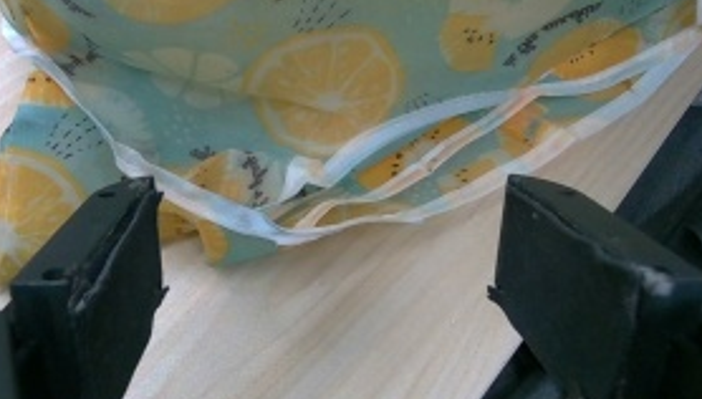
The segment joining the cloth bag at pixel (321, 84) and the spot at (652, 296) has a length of 10.8 cm.
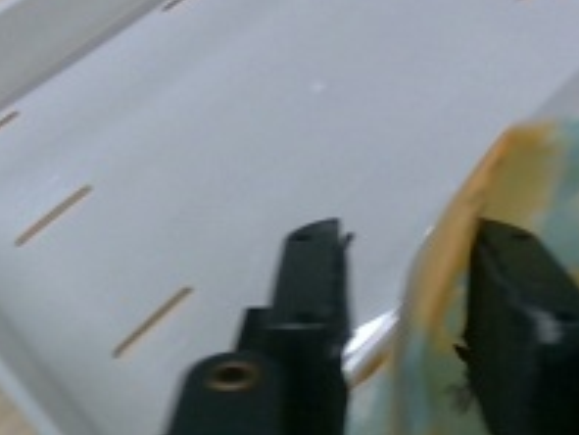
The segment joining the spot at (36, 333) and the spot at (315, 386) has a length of 18.0 cm.
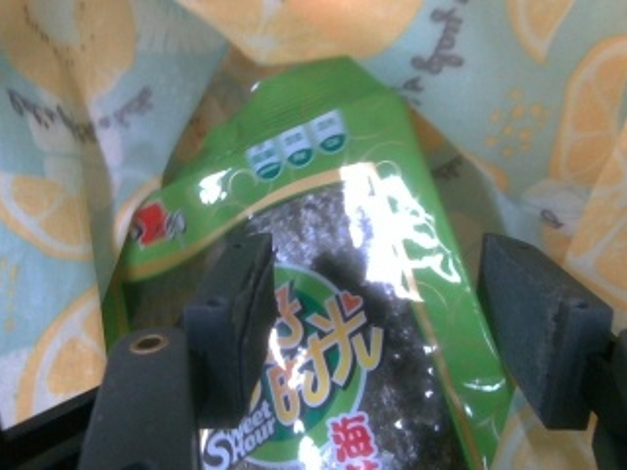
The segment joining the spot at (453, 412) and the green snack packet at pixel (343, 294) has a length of 3.8 cm.
